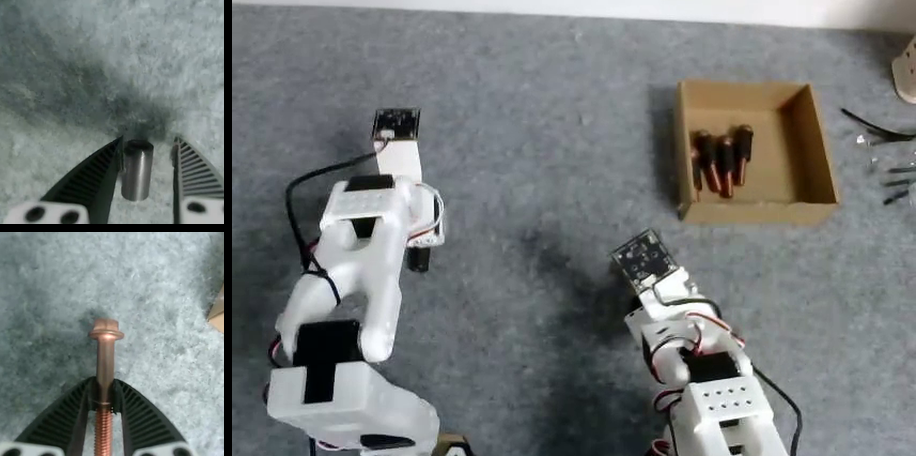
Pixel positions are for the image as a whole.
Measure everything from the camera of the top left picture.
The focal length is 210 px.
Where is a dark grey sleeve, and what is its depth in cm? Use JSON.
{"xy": [137, 170], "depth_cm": 11.5}
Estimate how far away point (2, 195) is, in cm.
14.5
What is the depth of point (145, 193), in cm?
12.0
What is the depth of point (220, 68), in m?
0.12
